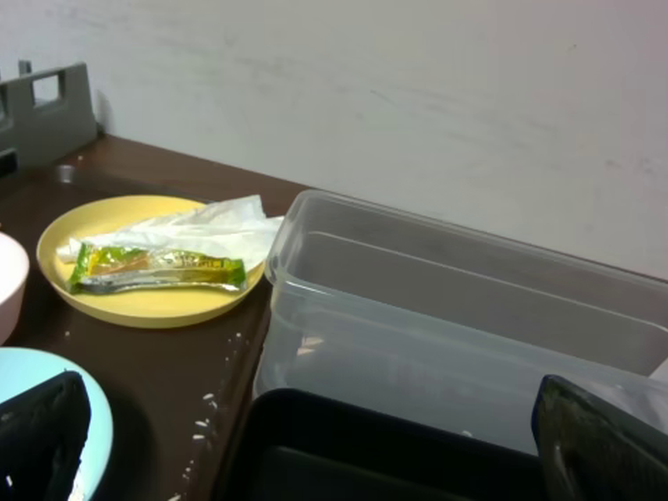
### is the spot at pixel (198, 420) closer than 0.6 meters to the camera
Yes

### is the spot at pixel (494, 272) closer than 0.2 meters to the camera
No

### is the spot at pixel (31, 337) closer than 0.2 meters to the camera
No

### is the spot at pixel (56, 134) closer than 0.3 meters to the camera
No

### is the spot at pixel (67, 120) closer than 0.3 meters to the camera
No

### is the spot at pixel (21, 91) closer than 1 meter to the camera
Yes

